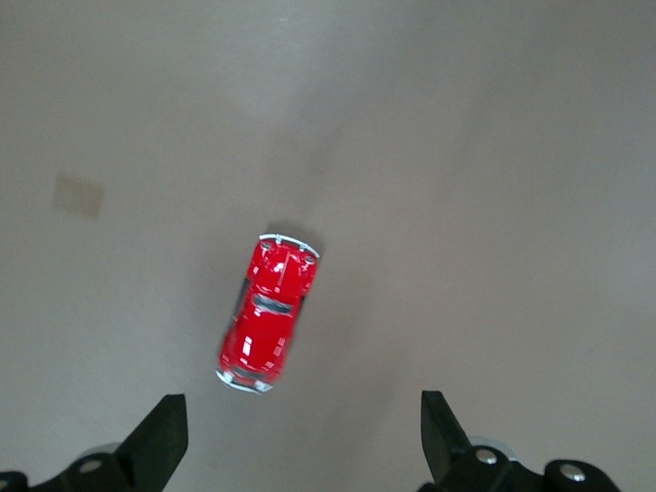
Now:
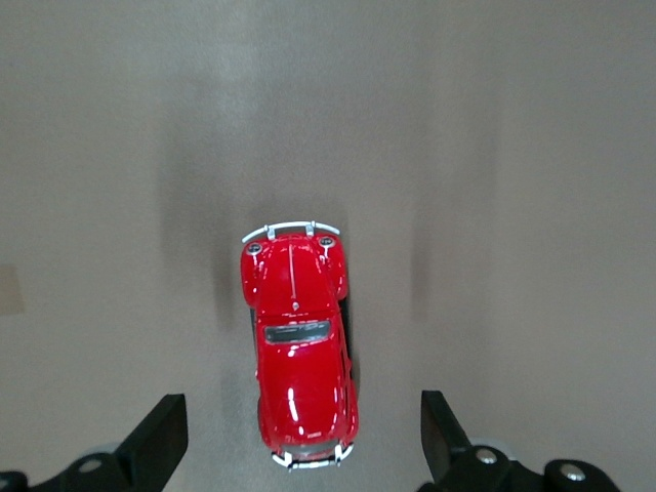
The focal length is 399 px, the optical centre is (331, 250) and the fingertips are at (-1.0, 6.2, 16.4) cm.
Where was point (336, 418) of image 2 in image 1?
[269, 364]
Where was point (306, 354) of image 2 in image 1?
[269, 319]
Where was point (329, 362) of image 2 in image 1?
[280, 330]
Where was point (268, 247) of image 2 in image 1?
[274, 248]
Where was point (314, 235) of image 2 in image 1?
[303, 252]
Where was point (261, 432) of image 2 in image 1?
[222, 354]
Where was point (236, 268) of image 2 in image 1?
[248, 250]
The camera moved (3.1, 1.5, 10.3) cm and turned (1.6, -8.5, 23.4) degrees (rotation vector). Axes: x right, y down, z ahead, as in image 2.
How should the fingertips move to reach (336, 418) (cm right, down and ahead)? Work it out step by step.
In image 1: (269, 364)
Lens distortion: small
Corrected for the turn = (269, 364) rotated by (-1.6, 8.5, -23.4) degrees = (380, 379)
Parallax in x = 380 − 336 = 44 px
Pixels from centre = 380 − 331 = 49 px
Depth = (focal length × move right − pixels from centre × move ahead) / parallax = (399 × 3.1 − 49 × 10.3) / 44 = (1236.9 − 504.7) / 44 = 732.2 / 44 = 16.6 cm
Right of the camera = (x − centre x) × depth / focal length = (336 − 331) × 16.6 / 399 = 0.2 cm
Down from the camera = (y − centre y) × depth / focal length = (418 − 250) × 16.6 / 399 = 7.0 cm
Offset = (right, down, depth) − fingertips = (0.2, 7.0, 16.6) − (-1.0, 6.2, 16.4) = (1.2, 0.8, 0.2) cm
Would closing now pinch that exact spot? yes
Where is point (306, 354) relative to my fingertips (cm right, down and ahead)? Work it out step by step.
In image 1: (269, 319)
Lens distortion: small
Corrected for the turn = (269, 319) rotated by (-1.6, 8.5, -23.4) degrees = (361, 337)
Parallax in x = 361 − 306 = 55 px
Pixels from centre = 361 − 331 = 30 px
Depth = (focal length × move right − pixels from centre × move ahead) / parallax = (399 × 3.1 − 30 × 10.3) / 55 = (1236.9 − 309) / 55 = 927.9 / 55 = 16.9 cm
Right of the camera = (x − centre x) × depth / focal length = (306 − 331) × 16.9 / 399 = -1.1 cm
Down from the camera = (y − centre y) × depth / focal length = (354 − 250) × 16.9 / 399 = 4.4 cm
Offset = (right, down, depth) − fingertips = (-1.1, 4.4, 16.9) − (-1.0, 6.2, 16.4) = (-0.1, -1.8, 0.5) cm
Would closing now pinch that exact spot? maybe
